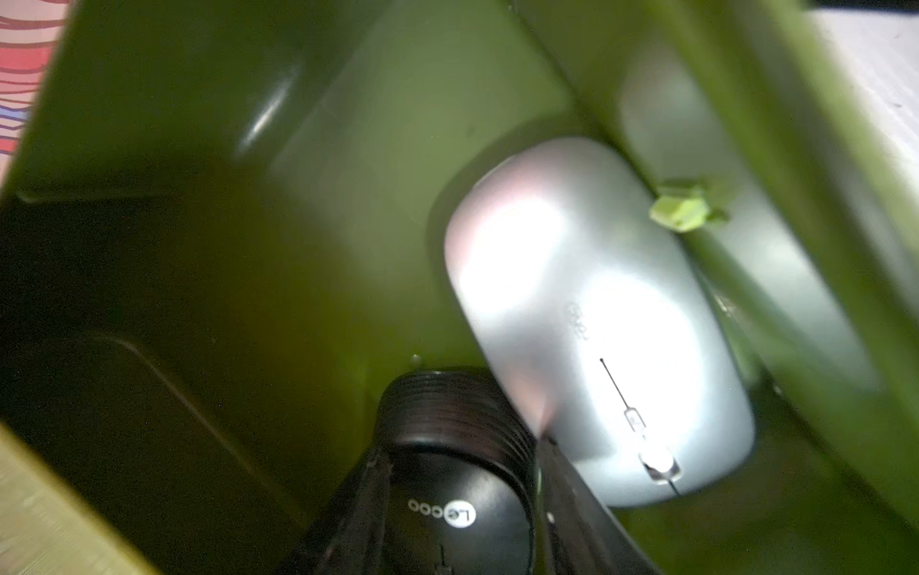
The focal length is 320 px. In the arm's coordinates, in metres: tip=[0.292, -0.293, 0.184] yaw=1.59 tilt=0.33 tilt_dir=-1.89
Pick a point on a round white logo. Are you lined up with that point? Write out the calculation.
Round white logo: at (457, 510)
Where the gripper would land: (460, 465)
Error right in the picture ≈ 0.001 m
Error up in the picture ≈ -0.011 m
Picture right, in the arm's axes = (cos(yaw), sin(yaw)) = (cos(1.59), sin(1.59)) = (-0.019, 1.000)
Picture up, in the arm's axes = (-sin(yaw), cos(yaw)) = (-1.000, -0.019)
Move = error right * picture right + error up * picture up = 0.001 * (-0.019, 1.000) + (-0.011) * (-1.000, -0.019) = (0.011, 0.001) m
Target = tip + move = (0.292, -0.293) + (0.011, 0.001) = (0.303, -0.292) m
Length of the move = sqrt(0.011^2 + 0.001^2) = 0.011 m
Lined up (within 0.02 m)? 0.011 < 0.02, so yes
